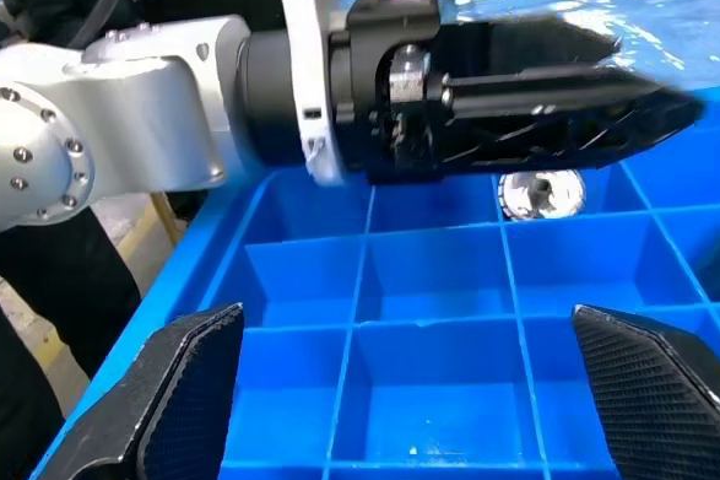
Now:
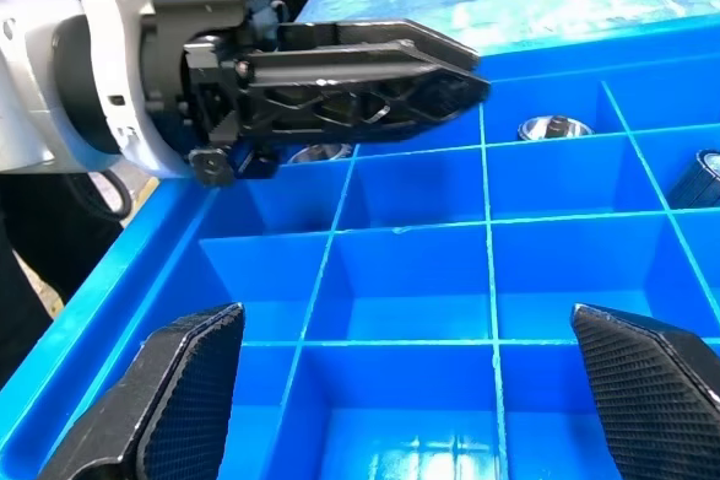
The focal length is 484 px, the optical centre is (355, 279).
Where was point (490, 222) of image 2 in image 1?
[524, 322]
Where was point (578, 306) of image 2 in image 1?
on the gripper
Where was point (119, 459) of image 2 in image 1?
on the gripper
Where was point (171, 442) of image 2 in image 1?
on the gripper
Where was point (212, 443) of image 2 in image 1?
on the gripper
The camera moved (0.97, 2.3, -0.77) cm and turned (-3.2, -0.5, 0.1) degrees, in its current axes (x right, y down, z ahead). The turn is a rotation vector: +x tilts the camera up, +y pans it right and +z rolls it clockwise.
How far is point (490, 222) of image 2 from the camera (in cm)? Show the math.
Same point in image 1: (524, 322)
Lens distortion: small
Without the rotation = (524, 322) rotated by (3.2, 0.5, -0.1) degrees = (528, 295)
Parallax in y = 295 - 222 = 73 px
Pixels from centre = 295 - 279 = 16 px
Depth = (focal length * move down - pixels from centre * move ahead) / parallax = (484 * 2.3 - 16 * (-0.77)) / 73 = (1113.2 - (-12.32)) / 73 = 1125.52 / 73 = 15.4 cm
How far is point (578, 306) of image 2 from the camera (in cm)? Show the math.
Same point in image 1: it moves with the camera, so can't triangulate
Estimated depth: about 10.4 cm
